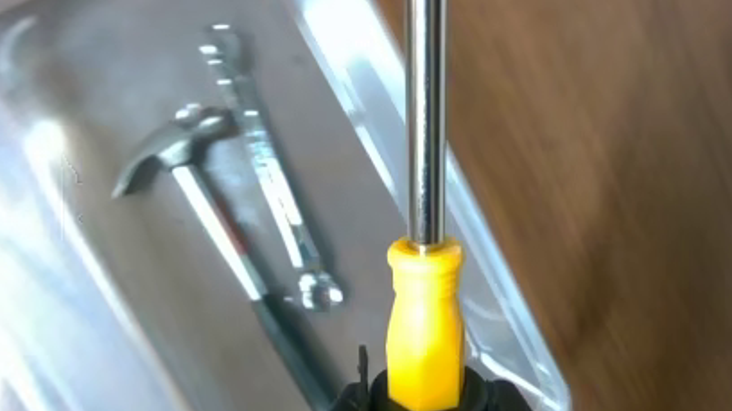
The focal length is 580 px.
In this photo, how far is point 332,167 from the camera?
337mm

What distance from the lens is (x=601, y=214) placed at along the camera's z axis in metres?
0.355

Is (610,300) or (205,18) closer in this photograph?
(205,18)

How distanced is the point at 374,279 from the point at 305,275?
3.9cm

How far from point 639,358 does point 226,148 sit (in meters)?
0.285

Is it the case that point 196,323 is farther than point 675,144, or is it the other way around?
point 675,144

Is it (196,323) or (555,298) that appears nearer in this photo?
(196,323)

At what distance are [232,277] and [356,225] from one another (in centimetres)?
7.4

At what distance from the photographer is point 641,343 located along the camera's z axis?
35.8 centimetres

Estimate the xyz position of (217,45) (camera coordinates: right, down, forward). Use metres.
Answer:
(-0.080, -0.088, 0.330)

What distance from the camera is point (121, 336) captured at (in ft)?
1.065

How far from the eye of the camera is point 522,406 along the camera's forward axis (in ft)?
0.272

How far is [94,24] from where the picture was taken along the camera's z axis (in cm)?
32.3

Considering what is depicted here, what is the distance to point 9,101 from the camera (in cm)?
31.9

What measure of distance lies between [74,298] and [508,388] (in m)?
0.293

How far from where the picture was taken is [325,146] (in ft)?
1.103

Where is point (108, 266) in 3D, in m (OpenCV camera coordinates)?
(-0.137, 0.033, 0.324)

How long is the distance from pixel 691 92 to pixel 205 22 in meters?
0.301

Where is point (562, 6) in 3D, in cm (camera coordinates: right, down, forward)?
(12.1, -12.3, 35.0)

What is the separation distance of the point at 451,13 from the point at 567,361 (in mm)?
225

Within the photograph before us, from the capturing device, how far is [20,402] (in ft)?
1.049
